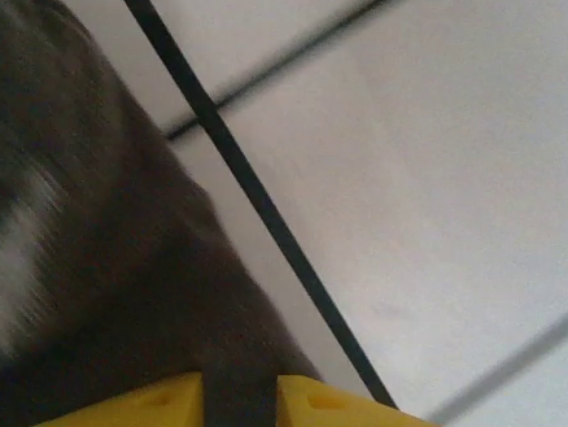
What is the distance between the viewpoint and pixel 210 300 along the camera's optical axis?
0.089 metres

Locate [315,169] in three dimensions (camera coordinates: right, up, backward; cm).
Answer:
(0.6, 0.9, -10.8)

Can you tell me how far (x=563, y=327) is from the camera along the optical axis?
144 mm

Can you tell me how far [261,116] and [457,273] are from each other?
0.063 m

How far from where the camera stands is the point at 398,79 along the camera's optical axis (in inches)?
4.30

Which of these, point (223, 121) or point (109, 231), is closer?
point (109, 231)

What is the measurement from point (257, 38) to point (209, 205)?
0.033 m

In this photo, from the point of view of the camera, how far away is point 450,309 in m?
0.130

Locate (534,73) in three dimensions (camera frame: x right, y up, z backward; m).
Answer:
(0.056, 0.031, -0.120)

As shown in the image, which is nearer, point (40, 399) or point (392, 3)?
point (40, 399)

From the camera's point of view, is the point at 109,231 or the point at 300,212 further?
the point at 300,212

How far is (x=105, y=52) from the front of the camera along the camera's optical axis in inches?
3.50

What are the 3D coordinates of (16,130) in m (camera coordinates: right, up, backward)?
(-0.039, 0.012, -0.071)

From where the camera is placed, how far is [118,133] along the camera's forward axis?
79 mm

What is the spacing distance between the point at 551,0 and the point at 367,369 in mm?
92

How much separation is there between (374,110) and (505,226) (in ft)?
0.152

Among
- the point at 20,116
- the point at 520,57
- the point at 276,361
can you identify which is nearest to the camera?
the point at 20,116

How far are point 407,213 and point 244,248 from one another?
0.125 ft

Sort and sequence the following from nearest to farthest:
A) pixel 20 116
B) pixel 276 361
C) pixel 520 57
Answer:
1. pixel 20 116
2. pixel 276 361
3. pixel 520 57

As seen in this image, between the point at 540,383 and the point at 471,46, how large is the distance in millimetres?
94

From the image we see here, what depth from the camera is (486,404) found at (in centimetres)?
14.3

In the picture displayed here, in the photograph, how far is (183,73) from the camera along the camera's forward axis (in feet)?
0.310

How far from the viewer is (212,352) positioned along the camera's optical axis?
8.9 centimetres
